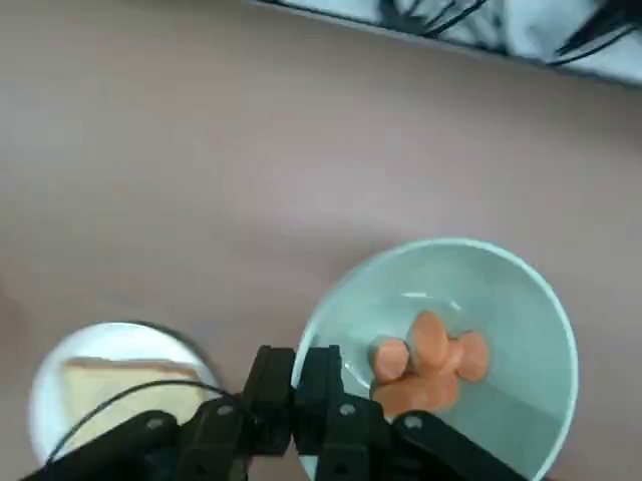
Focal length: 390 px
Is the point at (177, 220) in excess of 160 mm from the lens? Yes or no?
Yes.
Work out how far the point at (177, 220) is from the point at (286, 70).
171 mm.
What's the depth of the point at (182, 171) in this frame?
363 mm.
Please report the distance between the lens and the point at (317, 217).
347 mm.
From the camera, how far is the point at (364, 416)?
99 mm.
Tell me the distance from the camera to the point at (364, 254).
342 mm.
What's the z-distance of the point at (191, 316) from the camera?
367 mm.
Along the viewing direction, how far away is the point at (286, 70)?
347 mm.
